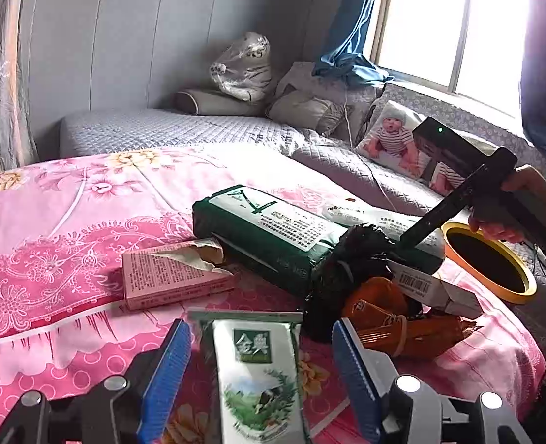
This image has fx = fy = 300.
Input: The spot at pixel x=154, y=402: less than 3 centimetres from camera? Return a boolean.
Output: False
Input: The spot at pixel x=493, y=300: less than 58 centimetres from camera? Return a boolean.
Output: True
Input: The spot at pixel x=254, y=68: less than 300 centimetres from camera? Return a boolean.
Output: True
Input: The spot at pixel x=8, y=277: less than 10 centimetres from camera? Return a boolean.
Output: False
